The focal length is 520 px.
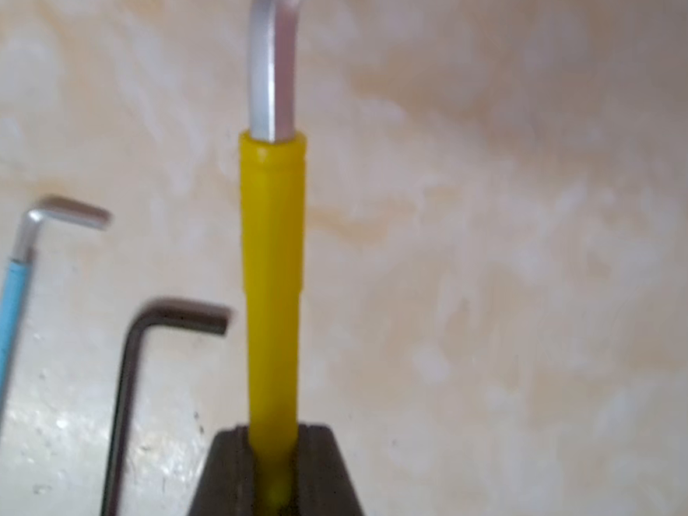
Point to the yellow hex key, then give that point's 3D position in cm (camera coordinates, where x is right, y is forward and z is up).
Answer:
(273, 279), at (-1.0, 7.4, -0.2)

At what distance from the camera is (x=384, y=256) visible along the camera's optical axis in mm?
205

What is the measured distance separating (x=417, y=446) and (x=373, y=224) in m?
0.082

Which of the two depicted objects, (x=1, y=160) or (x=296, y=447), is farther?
(x=1, y=160)

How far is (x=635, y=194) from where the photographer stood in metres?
0.219

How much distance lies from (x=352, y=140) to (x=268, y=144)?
13.2 centimetres

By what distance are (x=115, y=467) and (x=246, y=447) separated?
13.5cm

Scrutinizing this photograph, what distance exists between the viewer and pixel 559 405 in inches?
9.03

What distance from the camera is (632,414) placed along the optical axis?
9.30 inches

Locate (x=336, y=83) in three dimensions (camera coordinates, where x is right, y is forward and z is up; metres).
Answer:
(-0.003, 0.189, 0.061)

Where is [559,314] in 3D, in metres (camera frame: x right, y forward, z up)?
(0.080, 0.222, -0.018)

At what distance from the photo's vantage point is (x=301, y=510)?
0.079 meters

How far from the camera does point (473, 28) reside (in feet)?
0.640

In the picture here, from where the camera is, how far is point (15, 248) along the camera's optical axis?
17.6cm

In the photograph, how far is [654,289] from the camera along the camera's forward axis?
228 mm

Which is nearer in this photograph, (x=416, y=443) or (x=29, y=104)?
(x=29, y=104)

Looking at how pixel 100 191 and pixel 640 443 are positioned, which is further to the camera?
pixel 640 443

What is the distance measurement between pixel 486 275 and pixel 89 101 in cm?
16.0
